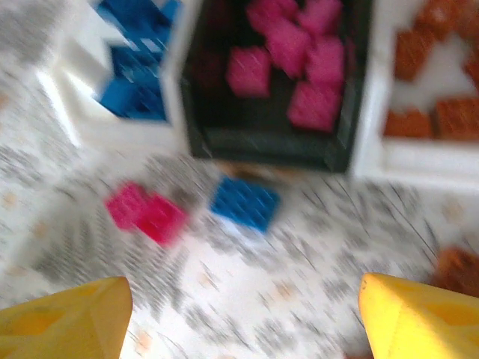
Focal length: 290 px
**Sweeping upward from the bottom border of the picture, would the blue lego seen at (247, 203) be reached before the orange brick seen at (458, 114)? Format: JSON**
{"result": "yes"}

**Would a person facing the camera see the orange-brown brick seen at (415, 44) to the right of the blue lego seen at (247, 203)? Format: JSON**
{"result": "no"}

**Is it false or true that the blue lego seen at (247, 203) lies on the side of the orange-brown brick seen at (415, 44) opposite the left? Format: JSON**
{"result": "false"}

